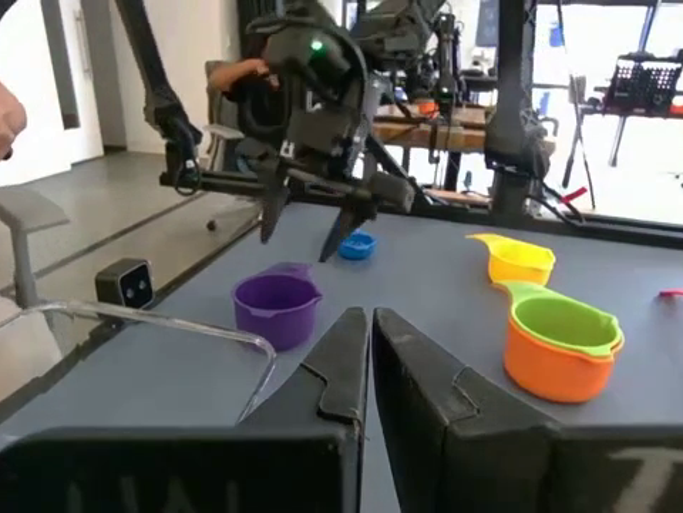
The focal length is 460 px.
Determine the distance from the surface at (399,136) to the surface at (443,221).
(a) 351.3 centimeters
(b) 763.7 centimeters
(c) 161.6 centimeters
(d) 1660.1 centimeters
(c)
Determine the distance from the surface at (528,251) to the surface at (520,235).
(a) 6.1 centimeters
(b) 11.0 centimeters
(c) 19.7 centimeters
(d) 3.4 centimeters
(c)
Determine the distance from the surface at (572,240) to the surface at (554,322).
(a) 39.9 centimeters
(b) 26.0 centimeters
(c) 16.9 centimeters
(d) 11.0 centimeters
(a)
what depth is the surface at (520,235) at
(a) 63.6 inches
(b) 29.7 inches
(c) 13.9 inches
(b)
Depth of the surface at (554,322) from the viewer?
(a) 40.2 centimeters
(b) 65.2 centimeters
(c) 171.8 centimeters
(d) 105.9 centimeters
(a)
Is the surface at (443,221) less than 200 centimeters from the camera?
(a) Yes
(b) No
(a)
